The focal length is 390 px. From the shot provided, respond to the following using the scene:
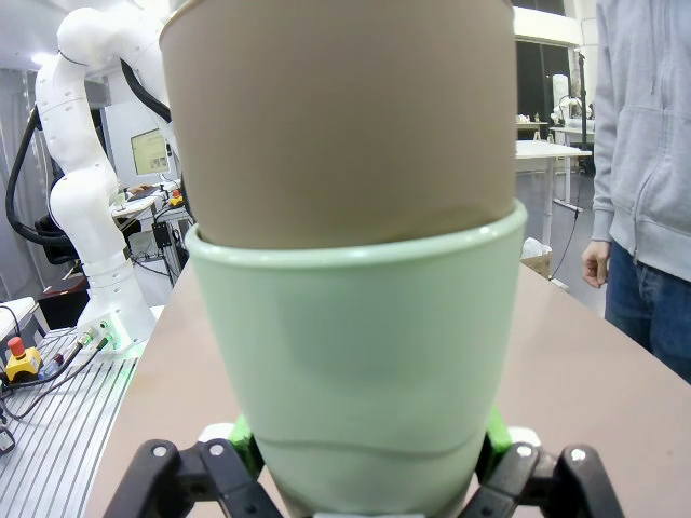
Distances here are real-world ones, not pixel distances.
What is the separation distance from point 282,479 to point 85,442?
0.627 m

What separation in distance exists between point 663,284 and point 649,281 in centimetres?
3.2

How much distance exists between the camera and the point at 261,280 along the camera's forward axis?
62 mm

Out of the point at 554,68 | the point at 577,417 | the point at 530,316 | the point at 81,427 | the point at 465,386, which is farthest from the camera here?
the point at 554,68

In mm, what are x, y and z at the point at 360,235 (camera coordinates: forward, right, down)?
(60, 2, -5)

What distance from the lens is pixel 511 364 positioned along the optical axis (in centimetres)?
37.9

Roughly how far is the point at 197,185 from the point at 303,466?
67 millimetres

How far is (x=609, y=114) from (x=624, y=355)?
496 millimetres

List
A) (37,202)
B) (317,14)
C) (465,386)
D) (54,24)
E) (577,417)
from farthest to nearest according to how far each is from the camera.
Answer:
(37,202)
(54,24)
(577,417)
(465,386)
(317,14)

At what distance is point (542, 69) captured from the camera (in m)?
5.322

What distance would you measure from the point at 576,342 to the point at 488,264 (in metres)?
0.409

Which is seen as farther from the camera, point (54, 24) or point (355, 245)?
point (54, 24)

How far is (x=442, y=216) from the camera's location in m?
0.061

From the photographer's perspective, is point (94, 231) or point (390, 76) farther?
point (94, 231)

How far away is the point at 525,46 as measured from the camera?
5166mm

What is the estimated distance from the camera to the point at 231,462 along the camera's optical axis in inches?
3.36

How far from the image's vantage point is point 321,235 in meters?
0.061

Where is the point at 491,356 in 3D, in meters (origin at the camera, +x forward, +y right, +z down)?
(0.076, 0.031, 0.018)

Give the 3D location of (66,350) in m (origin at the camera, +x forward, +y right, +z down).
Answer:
(0.765, -0.687, 0.195)

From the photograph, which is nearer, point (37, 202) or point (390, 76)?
point (390, 76)

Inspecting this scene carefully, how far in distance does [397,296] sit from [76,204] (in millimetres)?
744

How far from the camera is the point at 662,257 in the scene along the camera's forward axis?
47.6 centimetres

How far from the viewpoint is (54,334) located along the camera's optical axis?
0.853 metres
